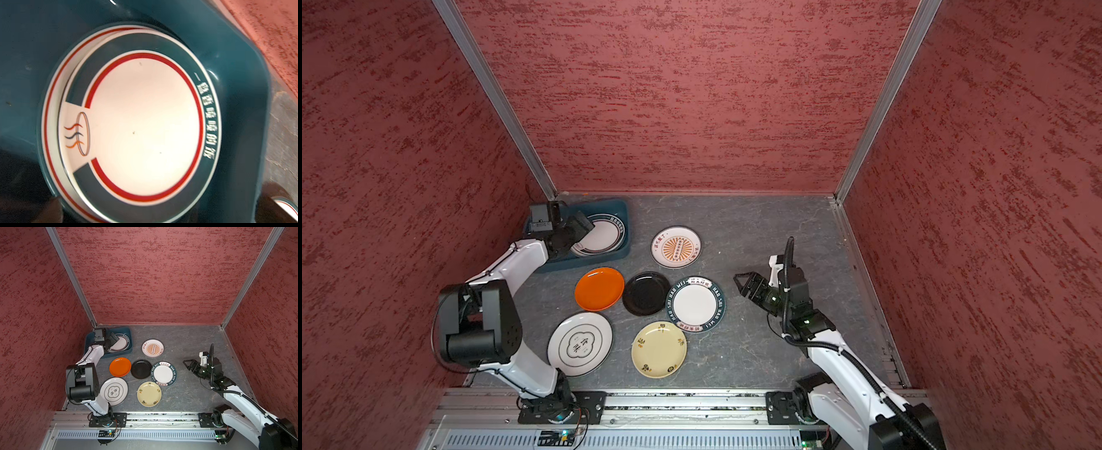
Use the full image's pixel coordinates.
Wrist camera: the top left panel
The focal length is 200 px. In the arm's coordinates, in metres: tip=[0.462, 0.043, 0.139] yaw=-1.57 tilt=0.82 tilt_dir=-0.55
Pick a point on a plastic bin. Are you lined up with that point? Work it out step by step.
Plastic bin: pixel (244, 133)
Spot straight below the gripper: (104, 176)
Error right in the picture: about 0.161 m
Error up in the picture: about 0.036 m
Picture right, in the arm's axes = (cos(yaw), sin(yaw)) = (cos(-1.57), sin(-1.57)) = (0.001, -1.000)
Picture up, in the arm's axes = (-sin(yaw), cos(yaw)) = (1.000, 0.001)
Move = error right * picture right + error up * picture up = 0.161 * (0.001, -1.000) + 0.036 * (1.000, 0.001) = (0.036, -0.161) m
Target = tip + move = (0.462, 0.043) + (0.036, -0.161) = (0.498, -0.118) m
Distance to move = sqrt(0.036^2 + (-0.161)^2) = 0.165 m
Lined up (within 0.02 m)? 0.165 >= 0.02, so no
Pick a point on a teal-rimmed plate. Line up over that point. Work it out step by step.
Teal-rimmed plate: pixel (144, 126)
Spot straight below the gripper: (104, 176)
Error right in the picture: about 0.042 m
Error up in the picture: about 0.042 m
Picture right, in the arm's axes = (cos(yaw), sin(yaw)) = (cos(-1.57), sin(-1.57)) = (0.001, -1.000)
Picture up, in the arm's axes = (-sin(yaw), cos(yaw)) = (1.000, 0.001)
Move = error right * picture right + error up * picture up = 0.042 * (0.001, -1.000) + 0.042 * (1.000, 0.001) = (0.042, -0.042) m
Target = tip + move = (0.462, 0.043) + (0.042, -0.042) = (0.504, 0.001) m
Distance to move = sqrt(0.042^2 + (-0.042)^2) = 0.059 m
Lined up already (within 0.02 m)? 0.059 >= 0.02, so no
